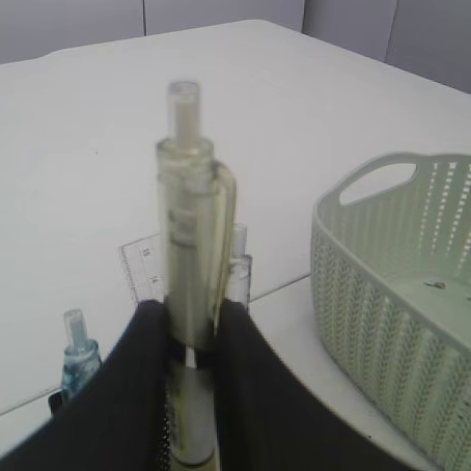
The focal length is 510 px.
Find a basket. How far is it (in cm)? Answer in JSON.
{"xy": [412, 260], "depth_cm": 36.0}
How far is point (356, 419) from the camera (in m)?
0.275
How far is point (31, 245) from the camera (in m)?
0.401
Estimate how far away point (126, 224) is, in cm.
42.5
